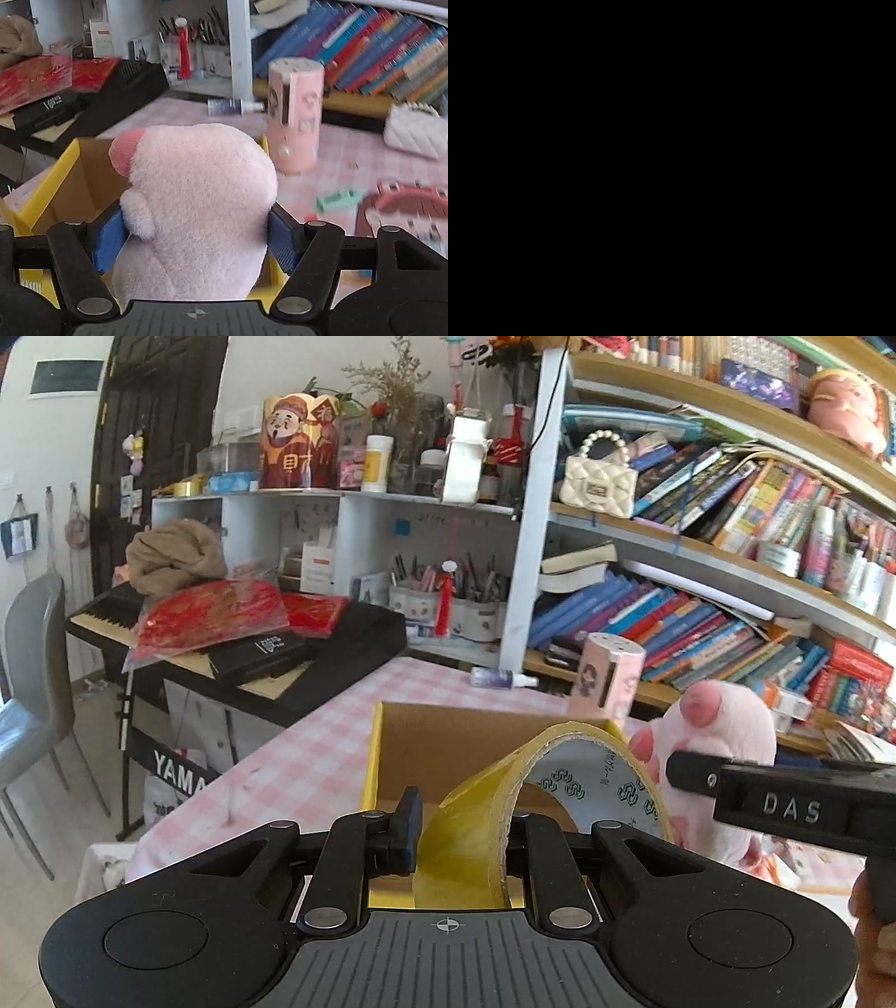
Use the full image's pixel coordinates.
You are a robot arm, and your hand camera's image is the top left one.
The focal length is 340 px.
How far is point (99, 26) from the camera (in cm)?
97.0
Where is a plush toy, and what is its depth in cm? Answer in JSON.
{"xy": [201, 202], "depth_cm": 11.5}
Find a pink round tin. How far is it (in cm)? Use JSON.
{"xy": [294, 115], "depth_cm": 46.1}
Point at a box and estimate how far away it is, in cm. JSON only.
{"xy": [69, 169], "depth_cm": 38.3}
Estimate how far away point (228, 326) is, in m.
0.05
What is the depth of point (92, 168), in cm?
42.3
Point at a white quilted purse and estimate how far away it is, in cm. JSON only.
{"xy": [417, 131], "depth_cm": 48.3}
